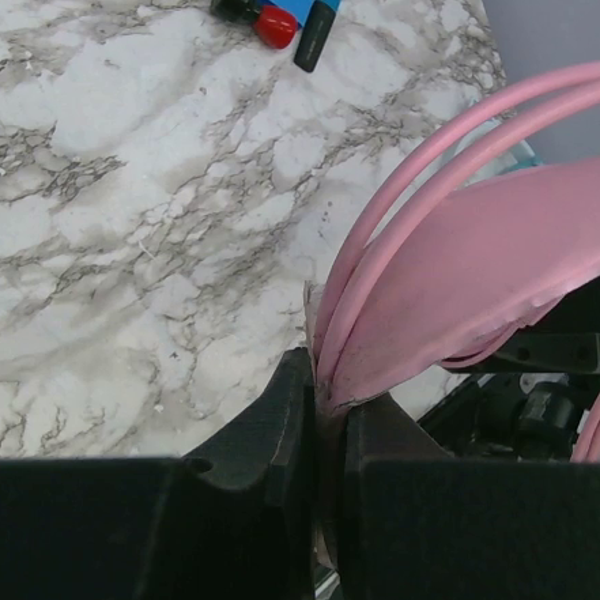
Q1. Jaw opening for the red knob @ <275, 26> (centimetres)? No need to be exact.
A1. 3cm

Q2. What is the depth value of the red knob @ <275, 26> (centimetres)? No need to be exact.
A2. 51cm

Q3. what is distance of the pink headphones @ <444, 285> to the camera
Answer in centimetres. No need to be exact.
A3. 11cm

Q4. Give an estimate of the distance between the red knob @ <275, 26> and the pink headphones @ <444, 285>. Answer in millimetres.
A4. 484mm

